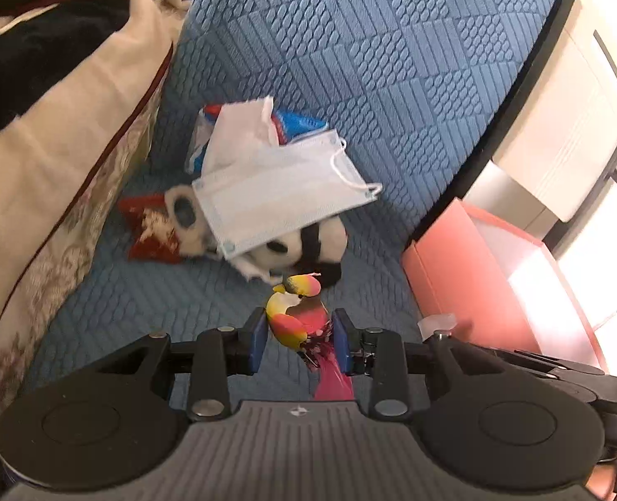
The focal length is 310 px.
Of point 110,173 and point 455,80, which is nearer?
point 110,173

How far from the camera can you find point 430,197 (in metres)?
0.37

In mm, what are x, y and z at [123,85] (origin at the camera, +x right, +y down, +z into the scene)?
(-145, -129, 187)

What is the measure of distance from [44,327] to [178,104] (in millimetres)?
246

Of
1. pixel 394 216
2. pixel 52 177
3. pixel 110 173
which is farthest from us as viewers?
pixel 394 216

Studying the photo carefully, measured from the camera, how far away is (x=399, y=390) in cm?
6.6

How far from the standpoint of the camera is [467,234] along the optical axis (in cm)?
32.3

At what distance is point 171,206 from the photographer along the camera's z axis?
283 mm

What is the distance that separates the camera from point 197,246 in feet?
0.88

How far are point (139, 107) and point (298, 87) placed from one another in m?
0.16

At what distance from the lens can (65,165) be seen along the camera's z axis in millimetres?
143

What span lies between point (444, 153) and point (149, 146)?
340 millimetres

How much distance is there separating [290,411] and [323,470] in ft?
0.06

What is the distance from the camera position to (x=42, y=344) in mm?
157

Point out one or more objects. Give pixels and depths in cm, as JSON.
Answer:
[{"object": "white face mask", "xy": [275, 194], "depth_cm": 27.2}, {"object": "blue packet", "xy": [296, 124], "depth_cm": 31.3}, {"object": "plush panda", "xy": [312, 244], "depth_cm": 29.4}, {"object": "open pink box", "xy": [487, 273], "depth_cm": 28.9}]

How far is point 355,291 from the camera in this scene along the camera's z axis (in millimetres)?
339

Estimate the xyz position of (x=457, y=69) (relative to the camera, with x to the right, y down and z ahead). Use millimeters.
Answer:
(164, -195, 266)

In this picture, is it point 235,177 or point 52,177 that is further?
point 235,177
